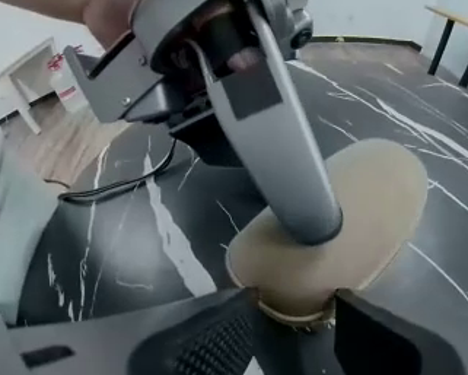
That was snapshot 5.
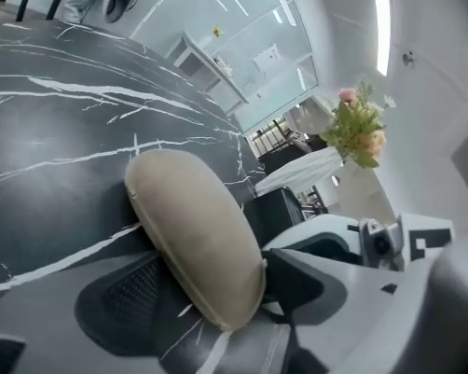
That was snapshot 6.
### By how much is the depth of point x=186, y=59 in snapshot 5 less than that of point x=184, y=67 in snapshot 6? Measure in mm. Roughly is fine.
1585 millimetres

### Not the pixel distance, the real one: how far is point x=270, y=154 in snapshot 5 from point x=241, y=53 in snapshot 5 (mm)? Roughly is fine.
57 millimetres

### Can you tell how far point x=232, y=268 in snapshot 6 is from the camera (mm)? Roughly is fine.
80 millimetres

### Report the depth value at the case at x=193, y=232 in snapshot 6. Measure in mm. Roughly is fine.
76 millimetres

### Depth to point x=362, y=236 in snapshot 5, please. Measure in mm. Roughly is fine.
90 millimetres

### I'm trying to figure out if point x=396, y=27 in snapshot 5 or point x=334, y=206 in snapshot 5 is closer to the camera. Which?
point x=334, y=206 in snapshot 5

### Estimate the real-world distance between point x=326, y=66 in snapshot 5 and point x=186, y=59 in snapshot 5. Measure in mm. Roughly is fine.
348 millimetres

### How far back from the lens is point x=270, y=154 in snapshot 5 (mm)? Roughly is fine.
100 millimetres

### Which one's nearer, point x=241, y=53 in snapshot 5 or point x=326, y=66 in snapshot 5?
point x=241, y=53 in snapshot 5

